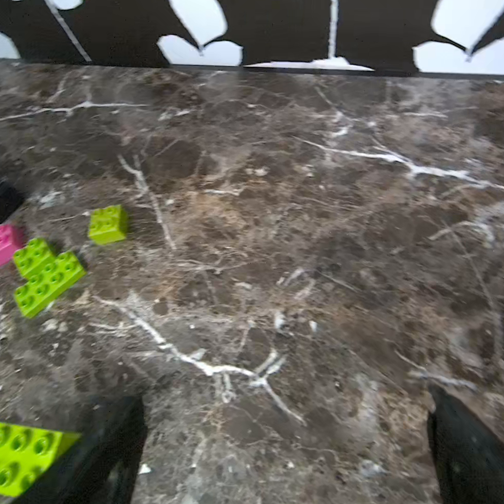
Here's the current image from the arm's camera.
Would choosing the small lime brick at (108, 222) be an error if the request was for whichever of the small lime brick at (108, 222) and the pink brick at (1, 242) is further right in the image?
no

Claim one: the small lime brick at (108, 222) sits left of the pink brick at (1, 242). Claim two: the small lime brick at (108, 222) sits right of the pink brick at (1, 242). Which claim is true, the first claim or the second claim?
the second claim

